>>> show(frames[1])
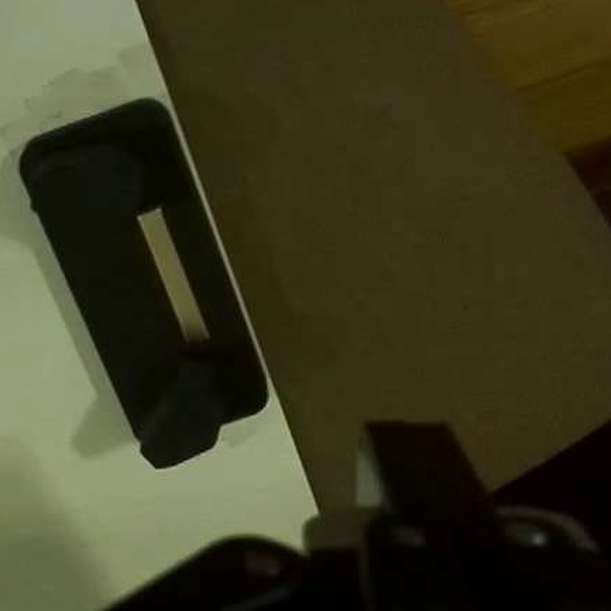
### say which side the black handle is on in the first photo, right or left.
Left.

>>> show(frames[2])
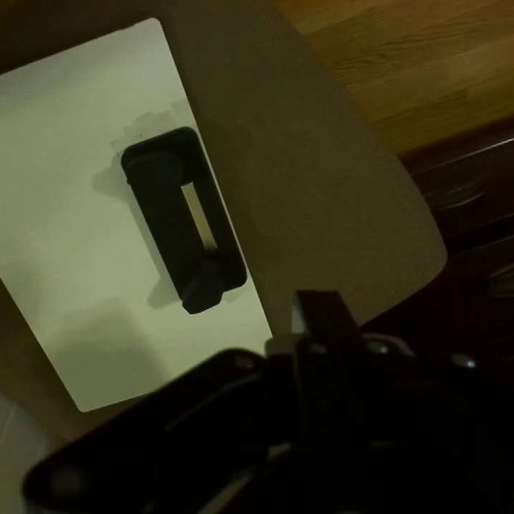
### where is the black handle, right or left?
Left.

